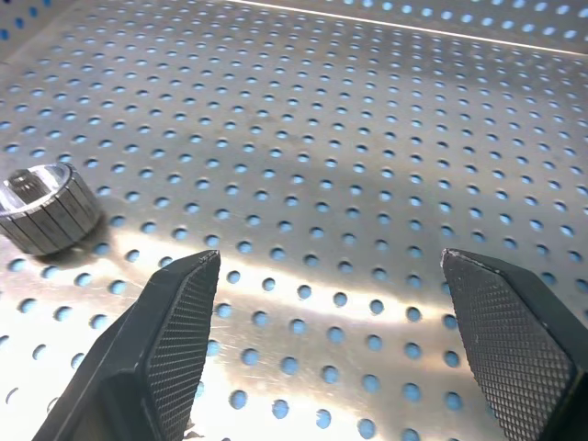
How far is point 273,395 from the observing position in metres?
0.140

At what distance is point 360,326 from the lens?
158 mm

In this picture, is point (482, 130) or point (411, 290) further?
point (482, 130)

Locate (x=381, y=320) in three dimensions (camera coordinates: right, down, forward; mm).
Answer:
(42, 45, 160)

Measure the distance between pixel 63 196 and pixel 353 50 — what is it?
0.745 feet

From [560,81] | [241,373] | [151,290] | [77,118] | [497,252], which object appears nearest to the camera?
[151,290]

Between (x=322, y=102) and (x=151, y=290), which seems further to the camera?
(x=322, y=102)

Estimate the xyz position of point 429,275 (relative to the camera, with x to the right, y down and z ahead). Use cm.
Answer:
(6.8, 2.7, 17.4)

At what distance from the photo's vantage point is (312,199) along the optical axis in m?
0.196

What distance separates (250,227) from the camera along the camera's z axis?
18.5 centimetres

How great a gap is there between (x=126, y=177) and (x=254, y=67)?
0.128m

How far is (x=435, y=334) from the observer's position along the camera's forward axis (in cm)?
15.7

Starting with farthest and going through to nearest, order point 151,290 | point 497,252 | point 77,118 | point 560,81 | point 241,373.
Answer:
1. point 560,81
2. point 77,118
3. point 497,252
4. point 241,373
5. point 151,290

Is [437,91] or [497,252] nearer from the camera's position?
[497,252]

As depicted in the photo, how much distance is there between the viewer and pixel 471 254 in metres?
0.096

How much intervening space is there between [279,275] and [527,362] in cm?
11.5

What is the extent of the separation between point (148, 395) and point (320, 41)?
286 millimetres

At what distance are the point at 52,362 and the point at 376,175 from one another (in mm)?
179

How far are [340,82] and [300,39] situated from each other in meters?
0.060

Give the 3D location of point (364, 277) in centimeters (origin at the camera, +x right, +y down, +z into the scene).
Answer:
(3.6, 2.8, 17.2)

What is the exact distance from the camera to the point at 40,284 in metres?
0.161

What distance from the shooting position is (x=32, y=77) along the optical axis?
0.246 m

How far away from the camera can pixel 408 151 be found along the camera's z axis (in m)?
0.222
